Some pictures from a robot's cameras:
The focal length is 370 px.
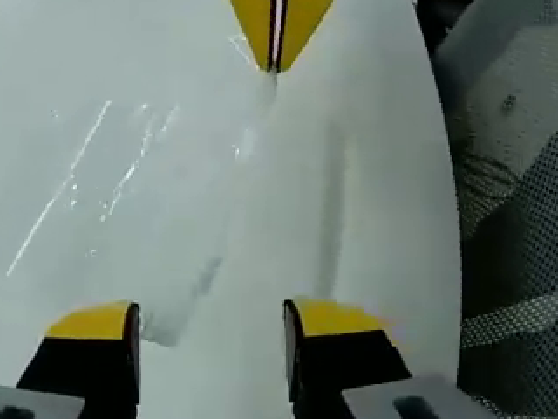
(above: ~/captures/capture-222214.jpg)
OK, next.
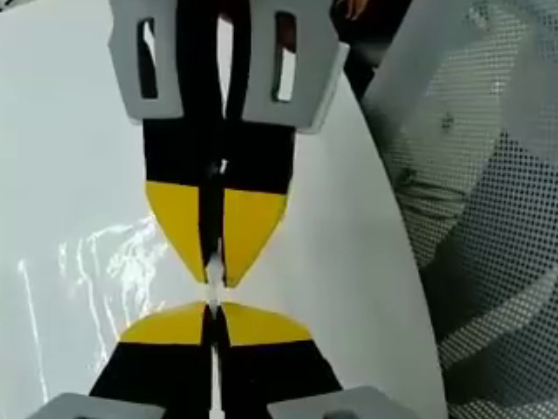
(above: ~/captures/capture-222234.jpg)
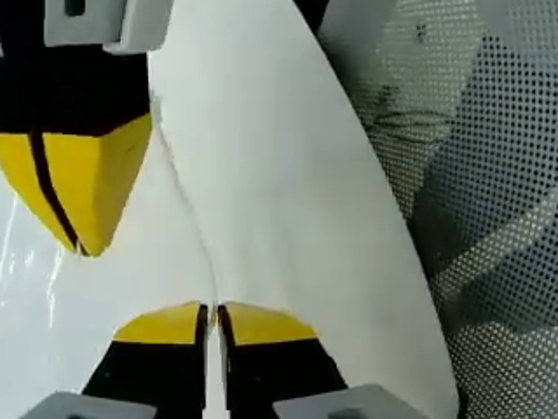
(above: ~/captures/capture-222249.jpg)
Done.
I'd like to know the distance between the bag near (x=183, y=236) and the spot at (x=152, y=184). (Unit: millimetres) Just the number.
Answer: 43
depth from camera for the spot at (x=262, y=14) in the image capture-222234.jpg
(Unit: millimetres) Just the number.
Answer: 99
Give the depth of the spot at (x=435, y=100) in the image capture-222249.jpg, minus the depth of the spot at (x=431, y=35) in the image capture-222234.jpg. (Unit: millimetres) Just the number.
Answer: -50
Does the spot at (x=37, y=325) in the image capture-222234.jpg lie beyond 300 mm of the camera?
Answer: No.
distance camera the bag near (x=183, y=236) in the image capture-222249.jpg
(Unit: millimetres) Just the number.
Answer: 208
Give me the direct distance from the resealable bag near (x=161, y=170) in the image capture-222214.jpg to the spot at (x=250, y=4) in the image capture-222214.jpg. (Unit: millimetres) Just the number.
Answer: 139
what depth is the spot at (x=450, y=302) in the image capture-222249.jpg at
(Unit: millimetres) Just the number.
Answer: 198
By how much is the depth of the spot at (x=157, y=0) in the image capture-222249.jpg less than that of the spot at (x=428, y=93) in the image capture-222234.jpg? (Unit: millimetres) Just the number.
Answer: 195
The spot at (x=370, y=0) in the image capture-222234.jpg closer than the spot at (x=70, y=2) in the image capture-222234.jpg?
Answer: No.
